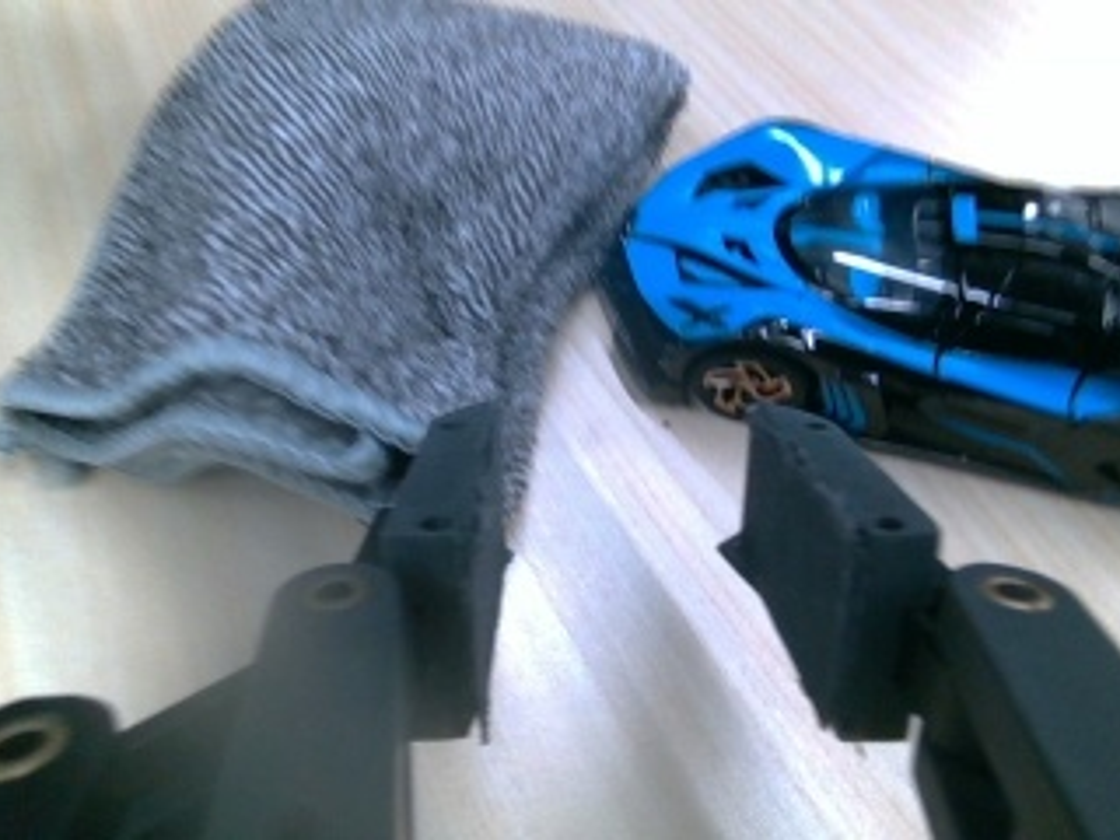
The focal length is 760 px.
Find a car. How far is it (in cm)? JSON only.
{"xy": [1041, 334], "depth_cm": 13.4}
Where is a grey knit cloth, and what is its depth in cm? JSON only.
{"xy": [393, 166], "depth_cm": 14.6}
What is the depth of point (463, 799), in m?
0.12
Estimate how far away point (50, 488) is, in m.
0.14
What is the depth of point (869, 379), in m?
0.14
